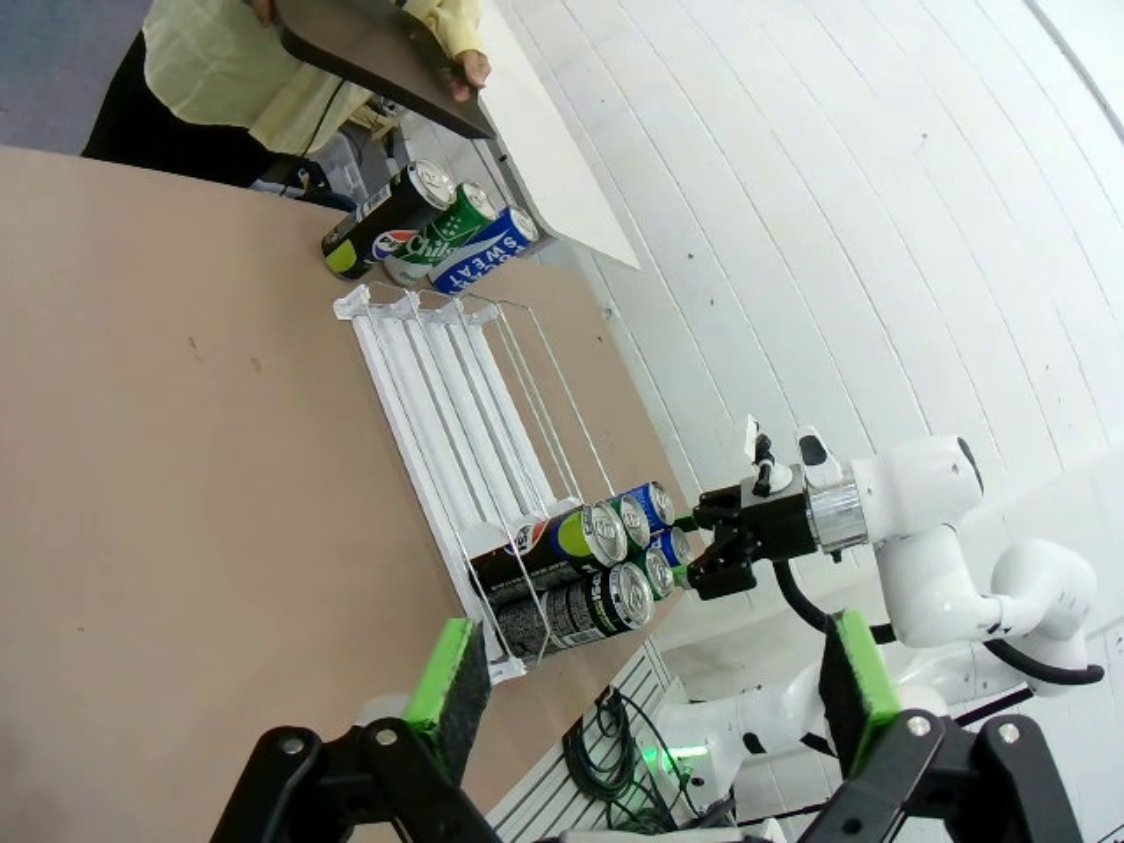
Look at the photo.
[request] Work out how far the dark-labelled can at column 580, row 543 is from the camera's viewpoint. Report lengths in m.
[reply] 0.492 m
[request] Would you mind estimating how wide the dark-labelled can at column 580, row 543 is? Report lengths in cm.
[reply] 5.4 cm
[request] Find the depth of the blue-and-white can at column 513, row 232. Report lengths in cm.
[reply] 67.2 cm
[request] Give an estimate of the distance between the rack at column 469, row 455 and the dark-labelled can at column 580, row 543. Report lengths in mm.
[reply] 191 mm
